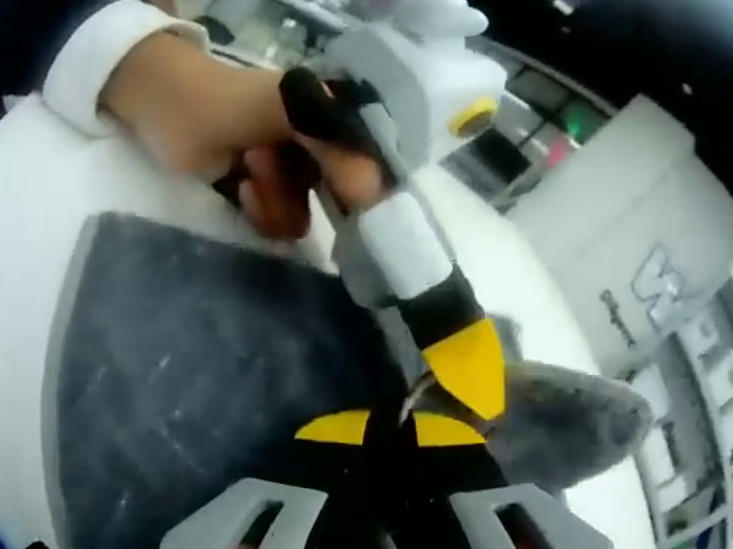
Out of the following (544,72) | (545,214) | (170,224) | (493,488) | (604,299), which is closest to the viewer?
(493,488)

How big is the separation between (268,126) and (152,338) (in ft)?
0.298

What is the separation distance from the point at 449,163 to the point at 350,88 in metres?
2.308

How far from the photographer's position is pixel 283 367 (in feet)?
0.394

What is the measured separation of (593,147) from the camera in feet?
6.166

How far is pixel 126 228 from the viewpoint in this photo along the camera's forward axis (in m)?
0.102

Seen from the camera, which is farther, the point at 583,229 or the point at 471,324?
the point at 583,229

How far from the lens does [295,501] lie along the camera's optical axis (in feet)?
0.184

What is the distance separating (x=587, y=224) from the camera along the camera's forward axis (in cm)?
193.1

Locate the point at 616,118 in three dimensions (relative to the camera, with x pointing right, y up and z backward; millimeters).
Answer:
(2192, 1403, -1690)

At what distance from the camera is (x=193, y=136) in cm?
10.4

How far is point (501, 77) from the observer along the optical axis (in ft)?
0.350

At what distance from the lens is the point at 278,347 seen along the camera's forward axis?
4.90 inches

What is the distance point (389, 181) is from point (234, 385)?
9.2 cm

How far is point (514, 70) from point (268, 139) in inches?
187.74

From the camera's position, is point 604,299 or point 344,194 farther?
point 604,299

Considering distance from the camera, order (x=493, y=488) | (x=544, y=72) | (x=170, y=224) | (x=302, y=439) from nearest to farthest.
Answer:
1. (x=493, y=488)
2. (x=302, y=439)
3. (x=170, y=224)
4. (x=544, y=72)

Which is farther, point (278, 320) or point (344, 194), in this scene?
point (278, 320)

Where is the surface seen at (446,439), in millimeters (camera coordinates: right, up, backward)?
(25, -53, -83)

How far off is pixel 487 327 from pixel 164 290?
0.122 meters

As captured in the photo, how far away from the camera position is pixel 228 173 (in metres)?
0.133

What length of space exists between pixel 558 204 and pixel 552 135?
1416 mm

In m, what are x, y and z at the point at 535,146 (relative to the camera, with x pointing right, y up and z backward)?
(2.027, 1.560, -2.982)
